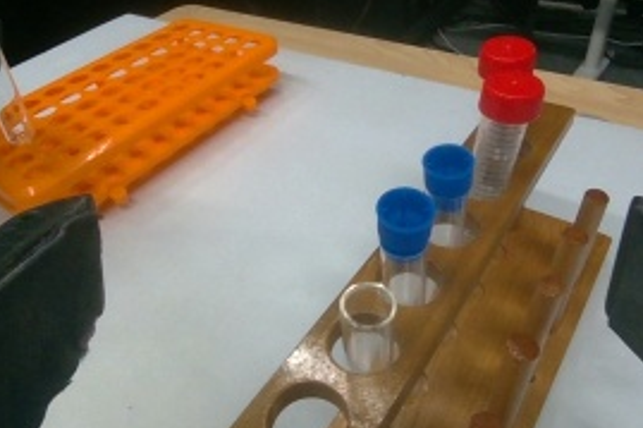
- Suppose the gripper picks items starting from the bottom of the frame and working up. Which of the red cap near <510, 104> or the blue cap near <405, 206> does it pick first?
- The blue cap.
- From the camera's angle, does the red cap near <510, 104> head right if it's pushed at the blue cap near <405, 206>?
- No.
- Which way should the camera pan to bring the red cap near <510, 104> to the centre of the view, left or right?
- Right.
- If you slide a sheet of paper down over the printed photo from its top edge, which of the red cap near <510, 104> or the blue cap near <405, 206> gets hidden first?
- The red cap.
